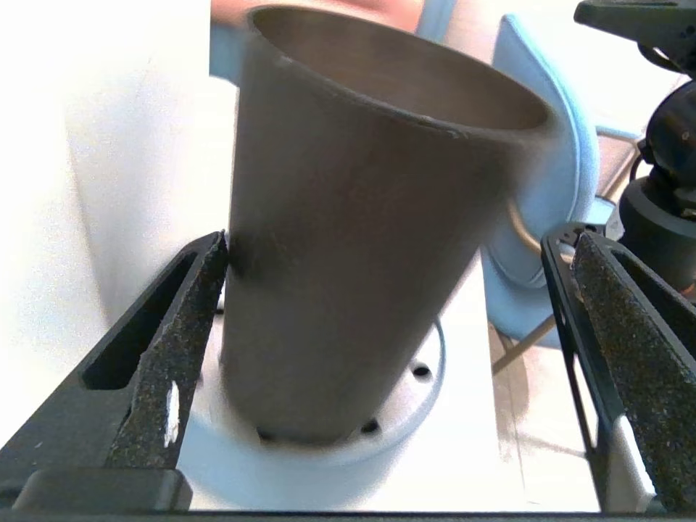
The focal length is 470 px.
The depth at the cup seen at (x=357, y=240) is 10.8 centimeters.
Along the camera's viewing axis, point (x=302, y=484) is 16.6 centimeters out.
The camera sees point (x=449, y=210) at a depth of 10.3 centimeters.
The extra depth of point (x=300, y=429) over point (x=253, y=108) is 5.3 centimeters.
The estimated depth of point (x=563, y=191) from the camera is 64.9 centimeters.
